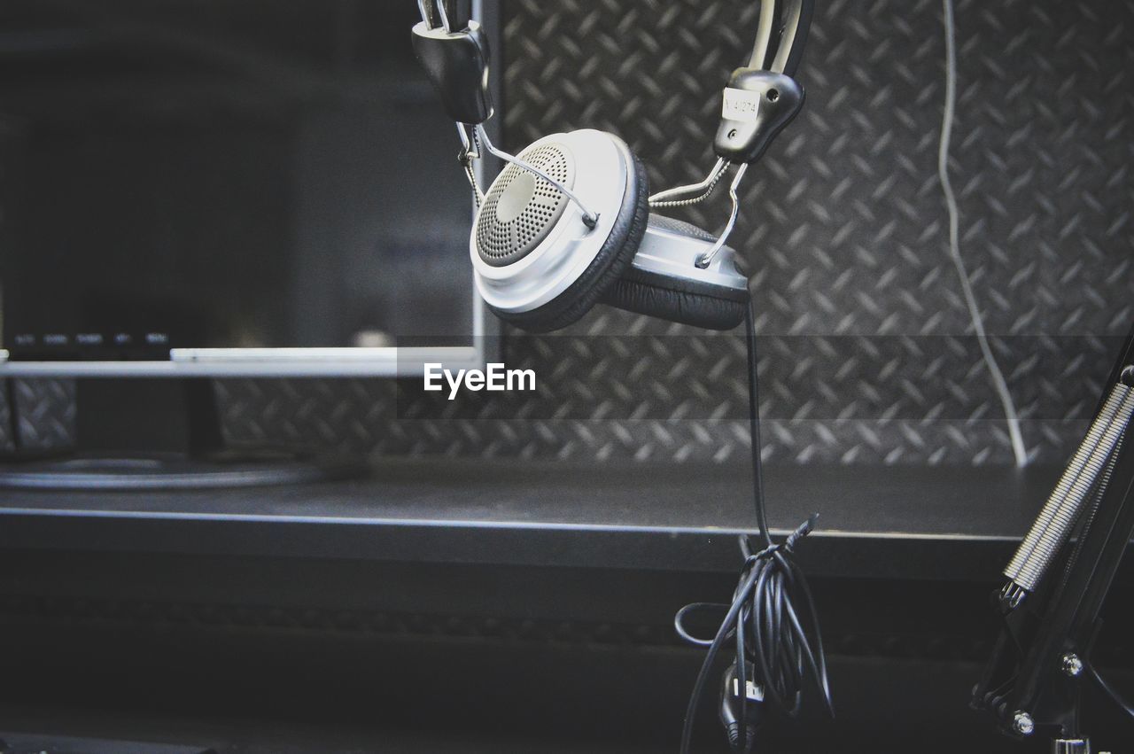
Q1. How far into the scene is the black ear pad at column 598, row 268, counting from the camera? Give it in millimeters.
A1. 494 millimeters

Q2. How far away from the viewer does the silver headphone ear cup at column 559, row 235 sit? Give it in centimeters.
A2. 49.5 centimeters

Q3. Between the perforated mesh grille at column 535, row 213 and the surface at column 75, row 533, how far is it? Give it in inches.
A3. 9.9 inches

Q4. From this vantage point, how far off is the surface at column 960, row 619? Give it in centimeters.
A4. 57.7 centimeters

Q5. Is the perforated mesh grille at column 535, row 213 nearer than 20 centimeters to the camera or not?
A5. nope

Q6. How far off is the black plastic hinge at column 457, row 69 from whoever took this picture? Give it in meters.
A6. 0.515 meters

